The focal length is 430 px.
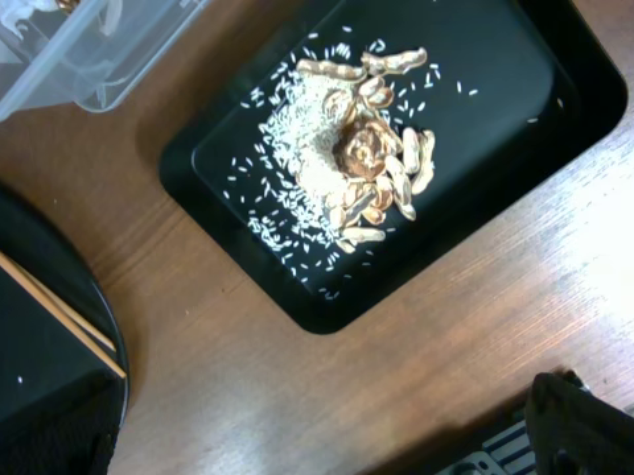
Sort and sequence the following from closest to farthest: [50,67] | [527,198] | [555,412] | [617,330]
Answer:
[555,412], [50,67], [527,198], [617,330]

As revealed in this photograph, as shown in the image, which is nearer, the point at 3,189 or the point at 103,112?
the point at 103,112

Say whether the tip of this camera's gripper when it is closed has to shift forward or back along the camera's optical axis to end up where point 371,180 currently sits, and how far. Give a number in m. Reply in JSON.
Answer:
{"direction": "forward", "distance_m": 0.227}

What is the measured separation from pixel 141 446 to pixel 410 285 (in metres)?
0.331

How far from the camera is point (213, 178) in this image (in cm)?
33.9

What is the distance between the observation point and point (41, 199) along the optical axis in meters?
0.366

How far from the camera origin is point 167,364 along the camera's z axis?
41.0 centimetres

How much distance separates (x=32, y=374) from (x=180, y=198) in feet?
0.885

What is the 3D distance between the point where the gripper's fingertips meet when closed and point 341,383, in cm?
31.9

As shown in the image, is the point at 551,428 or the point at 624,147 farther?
the point at 624,147

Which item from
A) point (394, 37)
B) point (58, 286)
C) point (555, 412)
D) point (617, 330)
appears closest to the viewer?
point (555, 412)

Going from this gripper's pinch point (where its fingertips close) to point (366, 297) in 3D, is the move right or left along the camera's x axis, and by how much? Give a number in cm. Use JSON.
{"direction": "right", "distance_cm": 3.9}

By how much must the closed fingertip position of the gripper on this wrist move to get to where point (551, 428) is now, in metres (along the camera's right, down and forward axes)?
(0.046, 0.003, -0.011)

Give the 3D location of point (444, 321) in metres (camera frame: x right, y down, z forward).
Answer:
(0.108, 0.071, 0.364)

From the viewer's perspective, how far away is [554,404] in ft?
0.273

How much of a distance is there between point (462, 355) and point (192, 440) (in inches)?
11.18

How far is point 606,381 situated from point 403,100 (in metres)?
0.300

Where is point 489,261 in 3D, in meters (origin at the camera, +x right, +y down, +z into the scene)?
(0.138, 0.020, 0.342)

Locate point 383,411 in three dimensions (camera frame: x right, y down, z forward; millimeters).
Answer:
(63, 163, 402)

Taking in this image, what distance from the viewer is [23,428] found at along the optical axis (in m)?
0.067

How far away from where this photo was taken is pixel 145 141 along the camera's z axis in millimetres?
339

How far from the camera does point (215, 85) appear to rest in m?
0.319

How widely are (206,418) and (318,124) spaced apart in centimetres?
30.9

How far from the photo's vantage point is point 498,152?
31.0 centimetres

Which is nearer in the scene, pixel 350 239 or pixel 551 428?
pixel 551 428

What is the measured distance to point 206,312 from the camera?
0.385m

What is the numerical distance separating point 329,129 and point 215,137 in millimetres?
88
